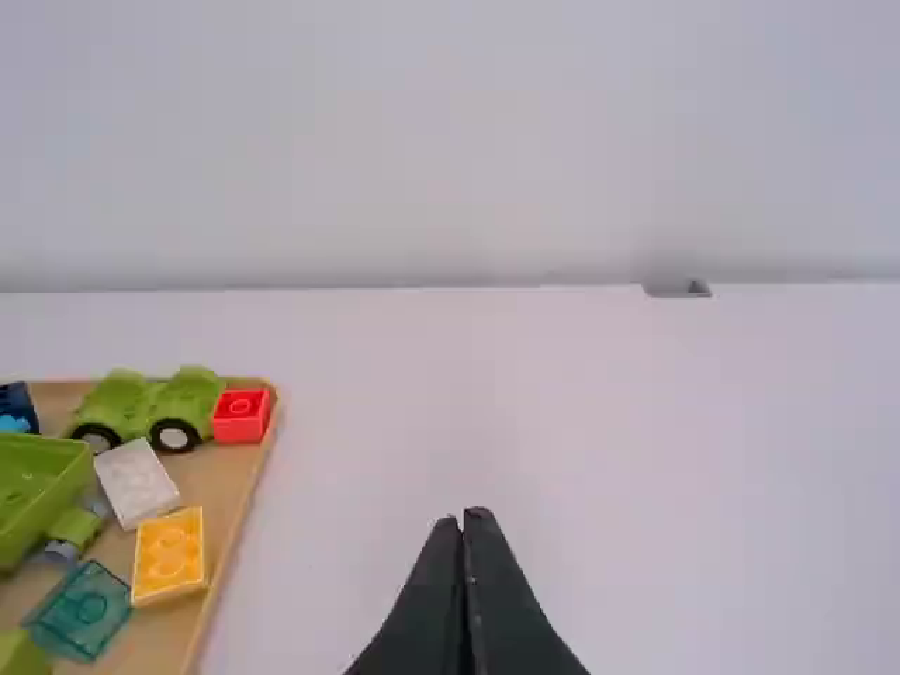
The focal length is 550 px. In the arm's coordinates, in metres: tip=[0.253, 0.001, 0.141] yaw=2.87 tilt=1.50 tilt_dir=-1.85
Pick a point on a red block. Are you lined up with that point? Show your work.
Red block: at (241, 414)
Going straight down, the gripper lands: below the image
Error right in the image ≈ -0.147 m
Error up in the image ≈ 0.227 m
Image right, in the arm's axes = (cos(yaw), sin(yaw)) = (cos(2.87), sin(2.87)) = (-0.963, 0.268)
Image up, in the arm's axes = (-sin(yaw), cos(yaw)) = (-0.268, -0.963)
Move = error right * image right + error up * image up = -0.147 * (-0.963, 0.268) + 0.227 * (-0.268, -0.963) = (0.081, -0.258) m
Target = tip + move = (0.253, 0.001) + (0.081, -0.258) = (0.334, -0.257) m
Length of the move = sqrt(0.081^2 + (-0.258)^2) = 0.270 m
Lined up (within 0.02 m)? 0.270 >= 0.02, so no
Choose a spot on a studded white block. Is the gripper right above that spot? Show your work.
Studded white block: at (139, 483)
Going straight down, the gripper lands: below the image
Error right in the image ≈ -0.191 m
Error up in the image ≈ 0.173 m
Image right, in the arm's axes = (cos(yaw), sin(yaw)) = (cos(2.87), sin(2.87)) = (-0.963, 0.268)
Image up, in the arm's axes = (-sin(yaw), cos(yaw)) = (-0.268, -0.963)
Move = error right * image right + error up * image up = -0.191 * (-0.963, 0.268) + 0.173 * (-0.268, -0.963) = (0.138, -0.218) m
Target = tip + move = (0.253, 0.001) + (0.138, -0.218) = (0.391, -0.217) m
Length of the move = sqrt(0.138^2 + (-0.218)^2) = 0.258 m
Lined up (within 0.02 m)? 0.258 >= 0.02, so no
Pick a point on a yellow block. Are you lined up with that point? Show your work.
Yellow block: at (169, 556)
Going straight down, the gripper lands: below the image
Error right in the image ≈ -0.147 m
Error up in the image ≈ 0.117 m
Image right, in the arm's axes = (cos(yaw), sin(yaw)) = (cos(2.87), sin(2.87)) = (-0.963, 0.268)
Image up, in the arm's axes = (-sin(yaw), cos(yaw)) = (-0.268, -0.963)
Move = error right * image right + error up * image up = -0.147 * (-0.963, 0.268) + 0.117 * (-0.268, -0.963) = (0.110, -0.152) m
Target = tip + move = (0.253, 0.001) + (0.110, -0.152) = (0.363, -0.151) m
Length of the move = sqrt(0.110^2 + (-0.152)^2) = 0.188 m
Lined up (within 0.02 m)? 0.188 >= 0.02, so no
